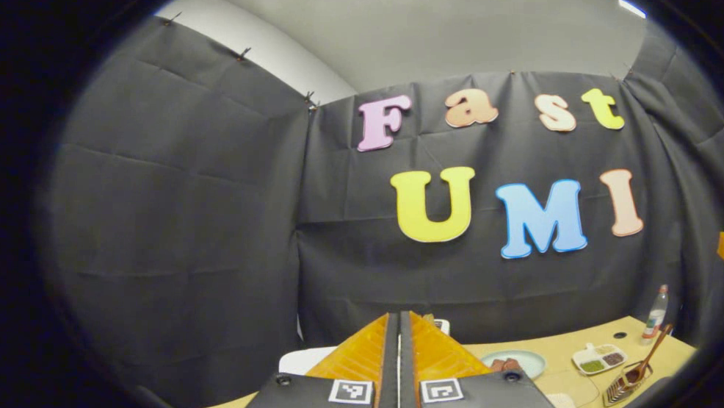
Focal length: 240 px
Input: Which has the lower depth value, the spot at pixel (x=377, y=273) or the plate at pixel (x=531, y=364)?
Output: That would be the plate at pixel (x=531, y=364).
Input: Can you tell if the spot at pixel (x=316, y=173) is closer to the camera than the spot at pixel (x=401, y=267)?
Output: No.
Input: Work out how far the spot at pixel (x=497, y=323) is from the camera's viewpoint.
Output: 66.0cm.
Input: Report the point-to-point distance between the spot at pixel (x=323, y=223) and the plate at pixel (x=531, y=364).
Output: That's roughly 109.3cm.
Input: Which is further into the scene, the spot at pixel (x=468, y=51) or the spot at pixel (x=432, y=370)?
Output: It would be the spot at pixel (x=468, y=51).
